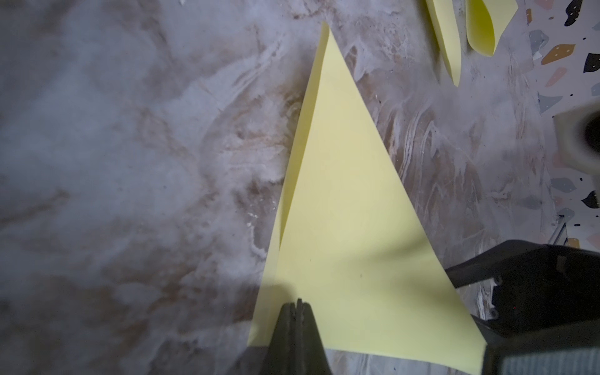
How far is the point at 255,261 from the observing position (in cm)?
8.6

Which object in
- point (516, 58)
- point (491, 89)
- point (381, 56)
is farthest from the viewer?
point (516, 58)

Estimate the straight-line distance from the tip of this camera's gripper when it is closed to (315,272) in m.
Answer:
0.018

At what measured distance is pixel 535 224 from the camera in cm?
30.3

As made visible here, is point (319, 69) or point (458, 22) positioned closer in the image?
point (319, 69)

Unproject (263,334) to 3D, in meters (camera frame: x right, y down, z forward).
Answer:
(-0.014, 0.055, 0.087)

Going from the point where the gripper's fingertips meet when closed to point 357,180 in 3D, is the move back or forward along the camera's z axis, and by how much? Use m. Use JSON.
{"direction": "forward", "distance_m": 0.019}

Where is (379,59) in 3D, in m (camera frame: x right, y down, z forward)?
(0.054, -0.081, 0.137)

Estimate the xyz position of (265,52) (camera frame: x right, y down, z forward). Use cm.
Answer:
(-1.4, -5.8, 9.4)

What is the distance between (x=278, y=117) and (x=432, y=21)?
171mm

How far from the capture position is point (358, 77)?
12.6 cm

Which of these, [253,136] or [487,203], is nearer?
[253,136]

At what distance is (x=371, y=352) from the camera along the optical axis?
0.382ft

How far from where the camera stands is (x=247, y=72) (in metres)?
0.089

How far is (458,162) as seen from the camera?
188 millimetres

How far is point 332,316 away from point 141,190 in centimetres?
9.6

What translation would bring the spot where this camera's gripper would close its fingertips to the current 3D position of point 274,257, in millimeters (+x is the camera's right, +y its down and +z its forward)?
(-10, -24, -5)

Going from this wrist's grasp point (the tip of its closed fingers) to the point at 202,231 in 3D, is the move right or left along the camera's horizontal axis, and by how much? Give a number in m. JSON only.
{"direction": "left", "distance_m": 0.034}

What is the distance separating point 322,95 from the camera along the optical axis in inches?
4.13

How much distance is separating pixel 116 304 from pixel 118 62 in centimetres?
7.1

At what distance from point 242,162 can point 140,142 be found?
34 millimetres

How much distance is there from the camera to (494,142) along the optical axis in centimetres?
23.6

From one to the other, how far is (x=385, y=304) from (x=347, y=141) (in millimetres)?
88

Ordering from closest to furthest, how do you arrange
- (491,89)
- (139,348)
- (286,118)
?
(139,348) → (286,118) → (491,89)

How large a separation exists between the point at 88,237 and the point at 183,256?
0.026 metres

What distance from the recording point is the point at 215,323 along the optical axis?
77mm

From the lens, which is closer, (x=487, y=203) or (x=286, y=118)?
(x=286, y=118)
